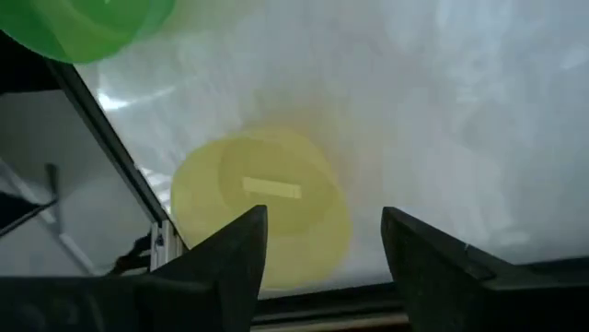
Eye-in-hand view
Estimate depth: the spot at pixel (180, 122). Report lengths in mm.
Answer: 231mm.
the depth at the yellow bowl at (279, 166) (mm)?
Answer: 233mm.
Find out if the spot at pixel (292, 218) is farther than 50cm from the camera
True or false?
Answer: False.
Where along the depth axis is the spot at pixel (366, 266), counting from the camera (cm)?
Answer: 26.4cm.
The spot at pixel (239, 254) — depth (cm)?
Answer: 7.5cm.
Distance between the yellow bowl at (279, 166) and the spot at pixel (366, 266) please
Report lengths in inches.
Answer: 4.7in.
